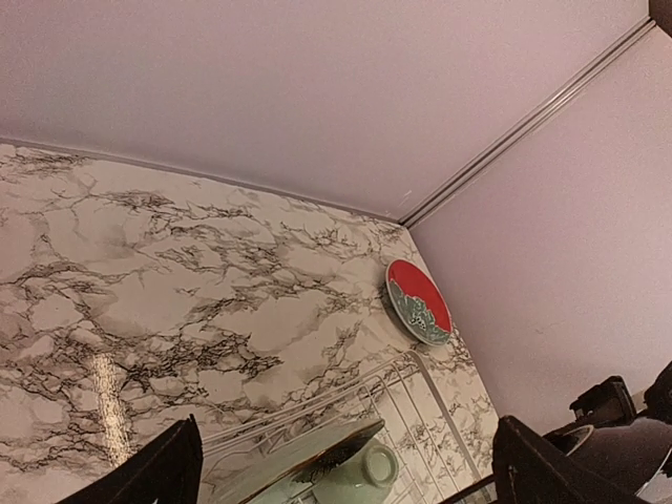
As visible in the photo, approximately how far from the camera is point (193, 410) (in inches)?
13.26

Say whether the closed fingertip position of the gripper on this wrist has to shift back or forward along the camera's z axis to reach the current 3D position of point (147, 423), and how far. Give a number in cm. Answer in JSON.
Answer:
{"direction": "forward", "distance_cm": 20.0}

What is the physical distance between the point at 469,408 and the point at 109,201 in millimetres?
773

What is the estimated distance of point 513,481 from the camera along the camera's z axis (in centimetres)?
7.7

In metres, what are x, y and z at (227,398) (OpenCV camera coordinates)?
(-0.133, 0.161, 0.373)

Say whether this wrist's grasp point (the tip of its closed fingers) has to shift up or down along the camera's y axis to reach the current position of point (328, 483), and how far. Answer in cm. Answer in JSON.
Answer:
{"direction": "down", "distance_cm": 19.3}

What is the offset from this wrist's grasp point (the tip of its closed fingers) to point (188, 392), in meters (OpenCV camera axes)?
(-0.170, 0.092, 0.251)

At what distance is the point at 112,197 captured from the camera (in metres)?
0.404

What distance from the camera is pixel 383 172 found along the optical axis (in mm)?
784

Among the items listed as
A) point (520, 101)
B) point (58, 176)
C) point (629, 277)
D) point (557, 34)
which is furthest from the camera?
point (520, 101)

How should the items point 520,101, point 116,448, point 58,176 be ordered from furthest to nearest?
point 520,101
point 58,176
point 116,448

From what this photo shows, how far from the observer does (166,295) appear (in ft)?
1.287

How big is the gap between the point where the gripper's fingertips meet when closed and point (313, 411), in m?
0.382

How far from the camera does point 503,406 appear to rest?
2.582ft

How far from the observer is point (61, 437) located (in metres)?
0.224

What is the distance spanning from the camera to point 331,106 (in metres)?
0.559

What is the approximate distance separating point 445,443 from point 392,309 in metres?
0.289

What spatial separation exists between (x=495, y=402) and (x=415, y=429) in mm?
379

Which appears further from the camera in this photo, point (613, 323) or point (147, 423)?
point (613, 323)

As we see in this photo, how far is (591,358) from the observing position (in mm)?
657

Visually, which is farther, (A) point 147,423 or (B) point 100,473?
(A) point 147,423

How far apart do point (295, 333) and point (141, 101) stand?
1.313ft

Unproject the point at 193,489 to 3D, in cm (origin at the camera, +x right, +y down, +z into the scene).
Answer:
(-4.4, 6.8, 8.3)

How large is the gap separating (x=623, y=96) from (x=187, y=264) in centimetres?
100.2

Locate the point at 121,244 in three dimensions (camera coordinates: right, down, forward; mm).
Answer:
(-276, -19, 383)

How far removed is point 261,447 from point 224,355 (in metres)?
0.120

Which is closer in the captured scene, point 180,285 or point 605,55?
point 180,285
